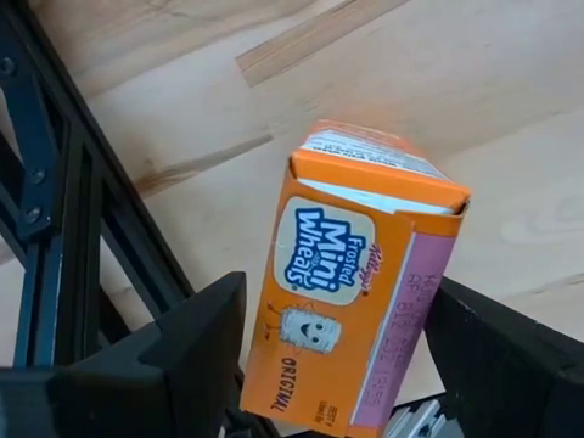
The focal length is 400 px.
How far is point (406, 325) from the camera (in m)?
0.099
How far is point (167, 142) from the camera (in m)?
0.221
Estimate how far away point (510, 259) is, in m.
0.225
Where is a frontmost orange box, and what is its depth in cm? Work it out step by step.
Location: (370, 207)
Endpoints: (269, 258), (430, 304)
Size in pixels = √((430 − 269)² + (304 − 258)²) = 167 px
Real size ≈ 4.2 cm
Distance from the camera = focal length × real size ÷ size in pixels = 400 × 4.2 ÷ 167 = 10.1 cm
